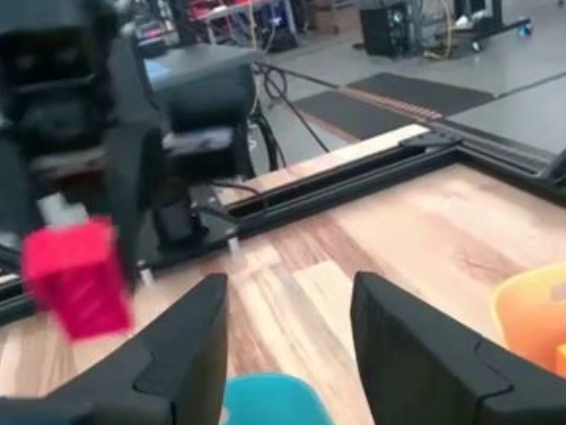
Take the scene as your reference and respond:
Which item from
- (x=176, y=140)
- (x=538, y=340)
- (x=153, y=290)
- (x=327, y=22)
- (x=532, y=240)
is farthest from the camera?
(x=327, y=22)

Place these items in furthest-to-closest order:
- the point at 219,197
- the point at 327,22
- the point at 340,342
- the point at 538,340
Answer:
the point at 327,22
the point at 219,197
the point at 340,342
the point at 538,340

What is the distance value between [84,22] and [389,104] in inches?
139.97

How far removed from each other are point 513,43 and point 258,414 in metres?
4.69

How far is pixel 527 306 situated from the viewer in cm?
32.0

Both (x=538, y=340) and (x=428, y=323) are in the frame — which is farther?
(x=538, y=340)

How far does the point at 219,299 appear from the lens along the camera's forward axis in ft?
0.29

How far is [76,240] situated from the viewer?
0.20 metres

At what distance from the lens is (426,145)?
0.69m

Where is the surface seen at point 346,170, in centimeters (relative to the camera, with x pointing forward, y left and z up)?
(68.3, -8.2, 5.5)

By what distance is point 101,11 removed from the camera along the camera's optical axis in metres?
0.23

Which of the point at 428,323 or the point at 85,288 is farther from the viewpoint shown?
the point at 85,288

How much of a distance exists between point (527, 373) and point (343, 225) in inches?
20.67

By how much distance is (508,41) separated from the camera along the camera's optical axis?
4.40 meters

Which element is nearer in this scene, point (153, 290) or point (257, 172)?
point (153, 290)

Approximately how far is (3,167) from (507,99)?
11.146 feet

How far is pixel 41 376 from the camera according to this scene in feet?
1.50

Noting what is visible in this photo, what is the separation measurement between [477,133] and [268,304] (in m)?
2.67

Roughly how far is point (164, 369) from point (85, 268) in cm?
14.1

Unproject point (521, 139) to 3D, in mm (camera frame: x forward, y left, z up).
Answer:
(2692, -1206, 374)

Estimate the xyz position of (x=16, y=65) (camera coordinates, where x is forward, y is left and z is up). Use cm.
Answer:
(22.5, 12.4, 6.8)

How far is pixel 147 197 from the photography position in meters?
0.25

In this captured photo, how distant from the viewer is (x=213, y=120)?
10.77 inches
